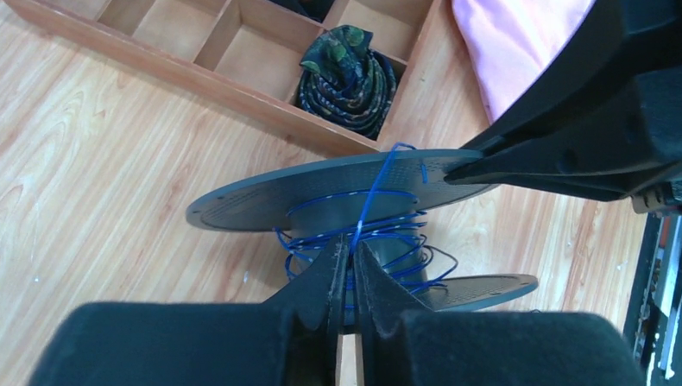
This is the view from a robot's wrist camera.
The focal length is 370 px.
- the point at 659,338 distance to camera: 355 millimeters
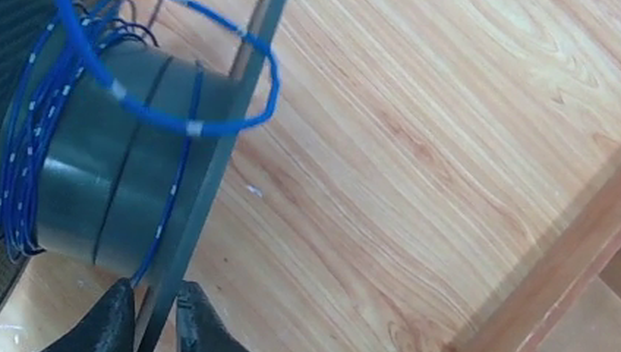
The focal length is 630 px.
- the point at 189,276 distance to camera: 314 millimeters
